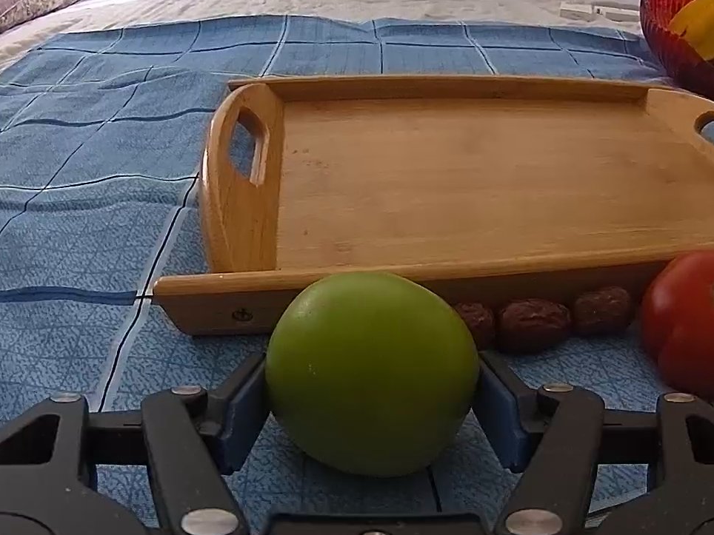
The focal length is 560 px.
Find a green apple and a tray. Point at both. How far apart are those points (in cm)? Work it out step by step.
Green apple: pixel (369, 373), depth ≈ 12.1 cm
Tray: pixel (489, 177), depth ≈ 30.6 cm
Offset in the image plane ≈ 9.0 cm
Depth offset = 30.6 - 12.1 = 18.5 cm
Straight-line distance = √(offset in the image plane² + depth offset²) = √(9.0² + 18.5²) = 20.6 cm
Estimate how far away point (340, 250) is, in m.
0.247
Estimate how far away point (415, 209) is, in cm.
27.8
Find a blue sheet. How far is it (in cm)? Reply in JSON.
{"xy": [7, 223], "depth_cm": 26.4}
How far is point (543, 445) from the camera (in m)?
0.080
